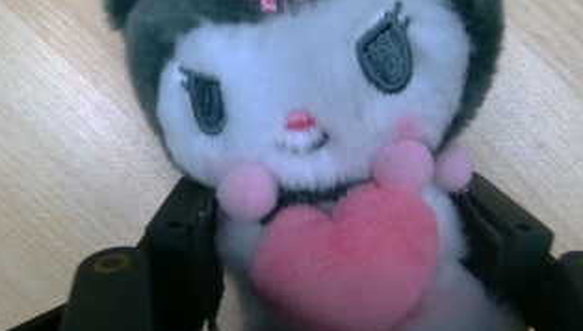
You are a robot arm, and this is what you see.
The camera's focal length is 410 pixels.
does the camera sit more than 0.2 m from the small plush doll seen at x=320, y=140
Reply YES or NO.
NO
